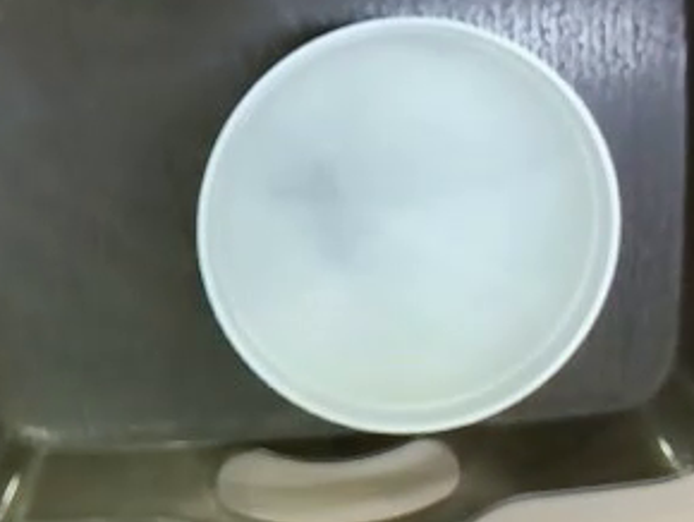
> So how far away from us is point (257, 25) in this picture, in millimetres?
Estimated at 256 mm.
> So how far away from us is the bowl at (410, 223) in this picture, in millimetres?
Estimated at 279 mm.
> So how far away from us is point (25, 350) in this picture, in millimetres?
Estimated at 280 mm.
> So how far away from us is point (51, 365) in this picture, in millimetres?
Estimated at 282 mm.
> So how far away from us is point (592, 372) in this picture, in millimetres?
Estimated at 302 mm.
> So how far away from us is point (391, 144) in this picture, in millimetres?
Estimated at 270 mm.
